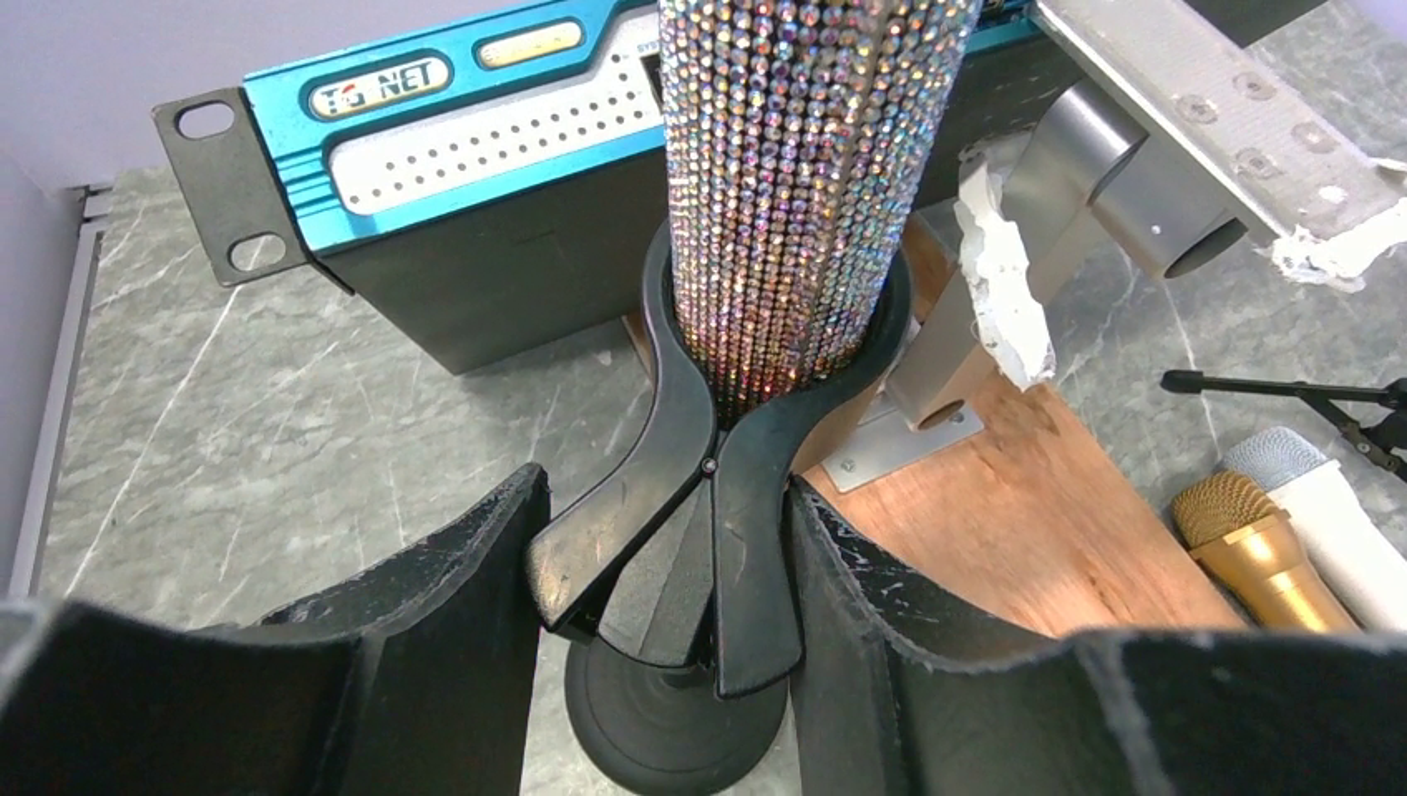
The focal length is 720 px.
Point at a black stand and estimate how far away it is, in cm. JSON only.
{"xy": [1374, 440], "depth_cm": 40.7}
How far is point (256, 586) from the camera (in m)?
0.38
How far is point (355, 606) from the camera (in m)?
0.08
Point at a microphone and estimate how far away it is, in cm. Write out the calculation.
Pixel: (1243, 543)
Edge pixels: (1235, 594), (1293, 536)
Size in the image = sqrt((1293 - 1235)^2 + (594 - 536)^2) = 82 px
Real size: about 4.0 cm
Distance from the camera = focal length * real size / size in the image = 720 * 4.0 / 82 = 35.1 cm
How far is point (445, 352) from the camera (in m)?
0.35
